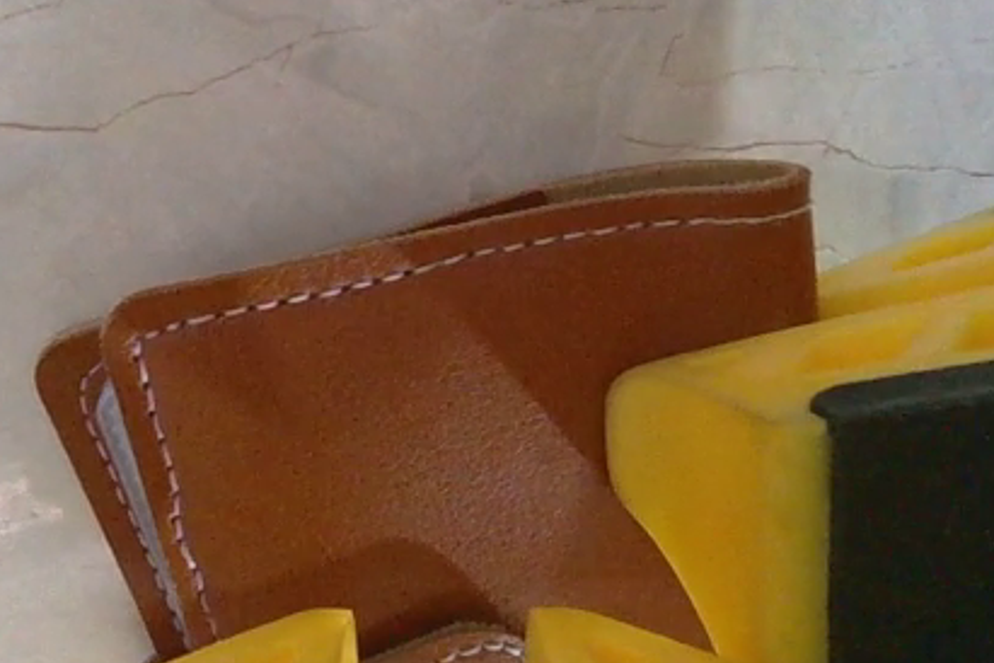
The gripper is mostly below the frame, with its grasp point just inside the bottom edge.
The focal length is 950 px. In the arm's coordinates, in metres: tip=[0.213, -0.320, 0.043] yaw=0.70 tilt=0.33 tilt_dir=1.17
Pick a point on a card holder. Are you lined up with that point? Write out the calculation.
Card holder: at (424, 417)
Going straight down, the gripper lands at: (427, 627)
Error right in the image ~ 0.002 m
Error up in the image ~ 0.022 m
Image right, in the arm's axes = (cos(yaw), sin(yaw)) = (cos(0.70), sin(0.70)) = (0.765, 0.644)
Image up, in the arm's axes = (-sin(yaw), cos(yaw)) = (-0.644, 0.765)
Move = error right * image right + error up * image up = 0.002 * (0.765, 0.644) + 0.022 * (-0.644, 0.765) = (-0.013, 0.018) m
Goal = tip + move = (0.213, -0.320) + (-0.013, 0.018) = (0.200, -0.302) m
Length of the move = sqrt((-0.013)**2 + 0.018**2) = 0.022 m
Lined up (within 0.02 m)? 0.022 >= 0.02, so no
